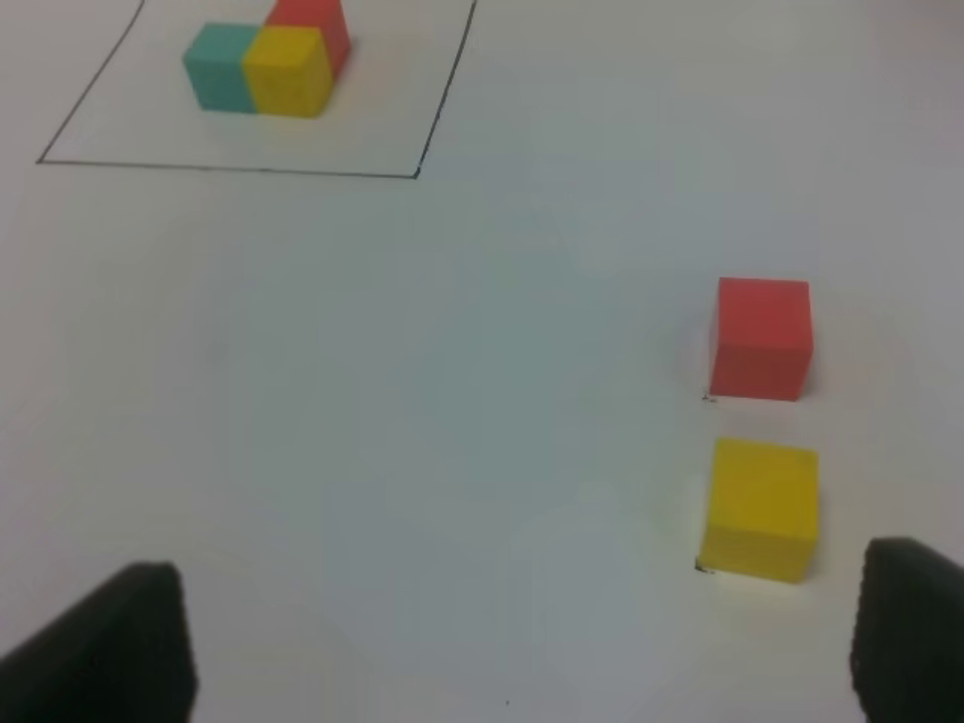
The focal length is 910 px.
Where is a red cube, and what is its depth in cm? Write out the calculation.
Position in the image: (761, 339)
Endpoints: (759, 399), (767, 278)
Apparent size = √((767 − 759)² + (399 − 278)²) = 121 px
Physical size ≈ 5.6 cm
Depth = focal length × physical size / apparent size = 910 × 5.6 / 121 = 42.1 cm
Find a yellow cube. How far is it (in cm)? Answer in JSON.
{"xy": [761, 511], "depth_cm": 35.4}
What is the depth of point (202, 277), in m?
0.516
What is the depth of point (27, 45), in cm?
68.5
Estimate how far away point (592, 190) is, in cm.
53.5
